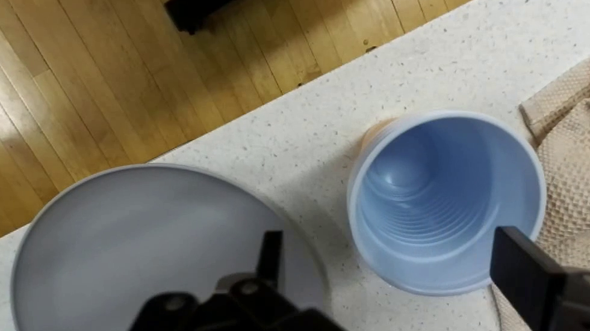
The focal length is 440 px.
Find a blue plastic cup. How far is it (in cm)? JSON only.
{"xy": [446, 180], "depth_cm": 29.5}
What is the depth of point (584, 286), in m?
0.115
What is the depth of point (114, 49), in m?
1.045
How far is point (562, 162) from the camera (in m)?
0.309
